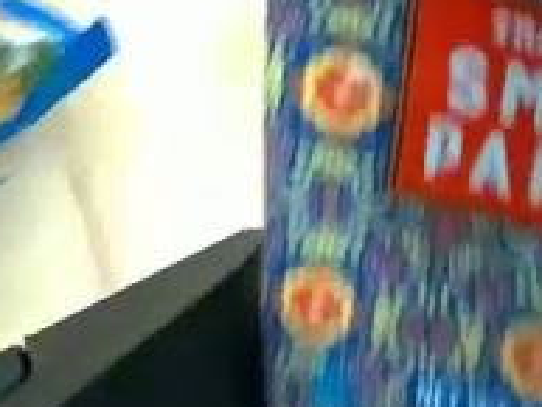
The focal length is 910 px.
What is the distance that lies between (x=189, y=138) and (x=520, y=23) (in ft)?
0.729

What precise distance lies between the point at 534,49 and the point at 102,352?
42 mm

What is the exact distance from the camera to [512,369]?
82 mm

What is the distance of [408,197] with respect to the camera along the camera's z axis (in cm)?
7.8

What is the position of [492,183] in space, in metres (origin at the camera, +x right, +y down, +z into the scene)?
(0.018, -0.001, 0.074)

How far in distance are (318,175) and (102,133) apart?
0.199 m

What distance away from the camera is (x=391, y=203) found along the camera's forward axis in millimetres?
79

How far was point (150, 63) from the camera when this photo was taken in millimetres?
284

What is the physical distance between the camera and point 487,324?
8.1 cm

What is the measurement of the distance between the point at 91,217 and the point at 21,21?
0.055 metres

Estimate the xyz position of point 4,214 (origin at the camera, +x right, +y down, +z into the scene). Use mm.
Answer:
(-64, 2, 255)

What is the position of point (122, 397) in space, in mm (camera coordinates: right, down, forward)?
(-11, 15, 78)

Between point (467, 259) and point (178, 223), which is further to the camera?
point (178, 223)

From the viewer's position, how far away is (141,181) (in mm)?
275

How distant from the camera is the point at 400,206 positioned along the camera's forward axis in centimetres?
7.9

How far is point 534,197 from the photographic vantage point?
73 mm

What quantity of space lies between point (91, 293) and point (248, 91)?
0.260 ft

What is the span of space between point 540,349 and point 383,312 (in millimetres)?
15

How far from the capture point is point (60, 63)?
0.800ft
